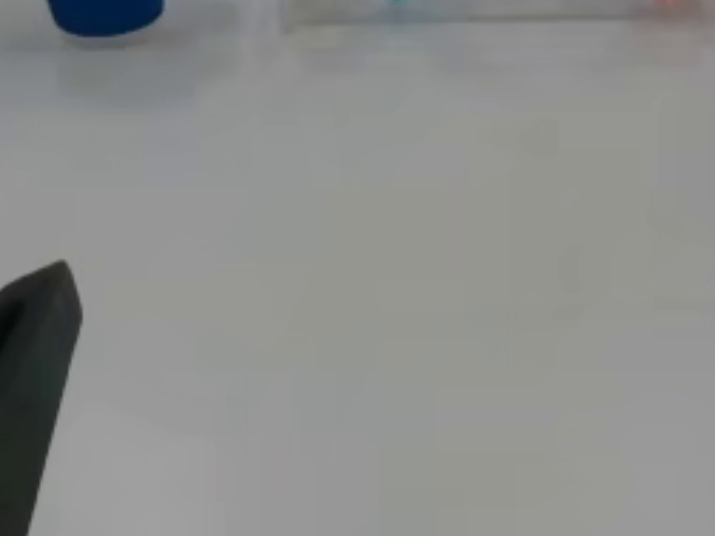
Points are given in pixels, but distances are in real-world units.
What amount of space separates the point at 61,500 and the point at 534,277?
0.600 ft

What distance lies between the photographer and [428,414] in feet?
0.962

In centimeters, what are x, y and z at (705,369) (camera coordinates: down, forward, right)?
(3.4, 30.7, 11.7)

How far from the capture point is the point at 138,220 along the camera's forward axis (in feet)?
1.234

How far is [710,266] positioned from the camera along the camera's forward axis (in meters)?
0.348

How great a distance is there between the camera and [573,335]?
320 millimetres

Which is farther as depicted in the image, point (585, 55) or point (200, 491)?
point (585, 55)

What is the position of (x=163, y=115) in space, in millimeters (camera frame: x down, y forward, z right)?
(-71, 440, -91)

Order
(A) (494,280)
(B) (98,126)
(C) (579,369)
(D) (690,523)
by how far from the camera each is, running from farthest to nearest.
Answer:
(B) (98,126) → (A) (494,280) → (C) (579,369) → (D) (690,523)

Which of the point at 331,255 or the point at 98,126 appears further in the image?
the point at 98,126

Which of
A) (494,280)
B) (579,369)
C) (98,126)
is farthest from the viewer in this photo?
(98,126)

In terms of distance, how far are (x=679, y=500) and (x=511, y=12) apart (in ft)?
1.065

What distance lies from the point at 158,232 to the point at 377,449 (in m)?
0.141

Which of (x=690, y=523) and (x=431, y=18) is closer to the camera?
(x=690, y=523)

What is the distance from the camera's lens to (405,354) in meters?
0.314

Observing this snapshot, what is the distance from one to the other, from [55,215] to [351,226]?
4.80 inches

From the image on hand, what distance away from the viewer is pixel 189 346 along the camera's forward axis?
0.320 meters

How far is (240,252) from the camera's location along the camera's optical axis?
14.16 inches

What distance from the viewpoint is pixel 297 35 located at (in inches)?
19.73

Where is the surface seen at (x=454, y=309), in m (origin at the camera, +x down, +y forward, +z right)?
(0.015, 0.332, 0.035)

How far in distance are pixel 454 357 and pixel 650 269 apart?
9.0 cm

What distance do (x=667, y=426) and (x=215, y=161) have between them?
0.223 metres

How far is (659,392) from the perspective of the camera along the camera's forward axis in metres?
0.299
